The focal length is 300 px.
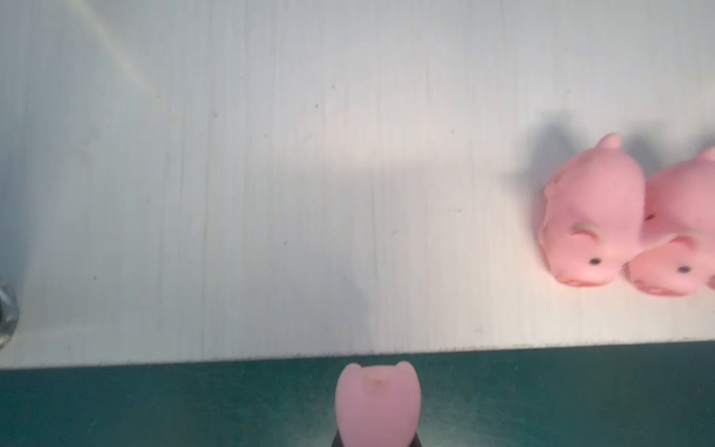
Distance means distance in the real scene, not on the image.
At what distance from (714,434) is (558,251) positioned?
19.6 cm

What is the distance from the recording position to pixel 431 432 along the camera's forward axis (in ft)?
0.54

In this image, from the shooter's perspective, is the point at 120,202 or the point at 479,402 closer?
the point at 120,202

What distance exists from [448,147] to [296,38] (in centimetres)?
7.9

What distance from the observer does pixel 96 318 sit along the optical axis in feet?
0.38

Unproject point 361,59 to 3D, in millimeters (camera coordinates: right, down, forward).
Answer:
(2, -65, 136)

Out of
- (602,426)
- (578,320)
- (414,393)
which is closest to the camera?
(414,393)

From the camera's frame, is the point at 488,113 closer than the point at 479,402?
Yes

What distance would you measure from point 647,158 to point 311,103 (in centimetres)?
14.7

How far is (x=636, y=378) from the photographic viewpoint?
16.7 centimetres

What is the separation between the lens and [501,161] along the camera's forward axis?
127 mm

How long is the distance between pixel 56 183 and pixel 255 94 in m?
0.09

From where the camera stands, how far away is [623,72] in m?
0.13

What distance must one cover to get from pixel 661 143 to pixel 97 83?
24.0 centimetres

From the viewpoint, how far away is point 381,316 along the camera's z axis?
0.378 ft

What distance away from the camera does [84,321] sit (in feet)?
0.38

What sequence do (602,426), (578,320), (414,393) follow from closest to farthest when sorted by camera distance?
(414,393) → (578,320) → (602,426)

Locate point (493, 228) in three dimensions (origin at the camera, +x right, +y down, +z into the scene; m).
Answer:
(0.057, 0.003, 0.121)

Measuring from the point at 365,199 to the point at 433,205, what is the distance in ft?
0.09

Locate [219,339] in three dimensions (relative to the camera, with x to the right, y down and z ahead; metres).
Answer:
(-0.054, 0.043, 0.114)

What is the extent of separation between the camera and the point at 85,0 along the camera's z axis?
0.14m

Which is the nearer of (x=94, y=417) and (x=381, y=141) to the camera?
(x=381, y=141)

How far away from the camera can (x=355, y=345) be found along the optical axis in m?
0.11
